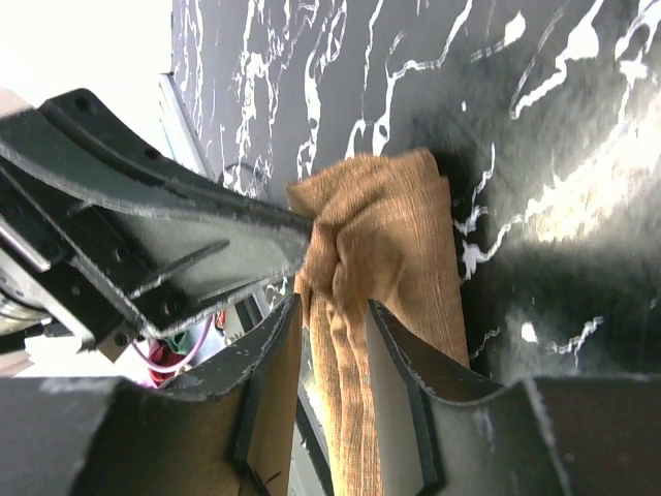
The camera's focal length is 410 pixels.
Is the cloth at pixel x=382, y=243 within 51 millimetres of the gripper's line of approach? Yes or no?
Yes

